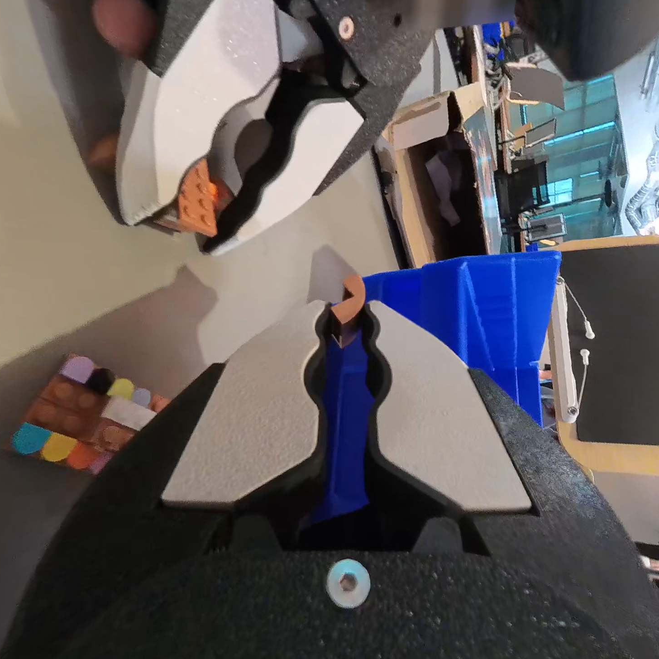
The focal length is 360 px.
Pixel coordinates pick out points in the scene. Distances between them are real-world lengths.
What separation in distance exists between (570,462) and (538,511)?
0.015m

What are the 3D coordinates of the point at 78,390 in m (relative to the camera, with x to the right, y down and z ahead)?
(-0.084, 0.020, 0.127)

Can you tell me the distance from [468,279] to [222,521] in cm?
20.1

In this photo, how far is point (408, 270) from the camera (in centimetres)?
23.4

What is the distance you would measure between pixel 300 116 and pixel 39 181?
3.71 inches

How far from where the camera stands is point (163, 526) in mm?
61

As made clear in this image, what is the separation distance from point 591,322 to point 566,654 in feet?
1.942

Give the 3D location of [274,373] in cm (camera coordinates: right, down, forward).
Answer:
(-1.3, 1.1, 9.3)

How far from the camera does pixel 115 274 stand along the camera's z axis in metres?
0.146

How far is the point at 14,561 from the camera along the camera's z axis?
0.373 feet

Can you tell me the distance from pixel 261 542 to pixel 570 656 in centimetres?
4.3

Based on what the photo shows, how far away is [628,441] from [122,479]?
0.603 m

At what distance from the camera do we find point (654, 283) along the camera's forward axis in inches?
19.79

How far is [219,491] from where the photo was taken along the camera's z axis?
0.066 m

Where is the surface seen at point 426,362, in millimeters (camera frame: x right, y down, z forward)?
(26, 9, 96)

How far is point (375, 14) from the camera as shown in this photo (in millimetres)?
128

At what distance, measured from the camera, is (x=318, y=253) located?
0.885 feet

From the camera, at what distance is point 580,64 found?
3.37 inches
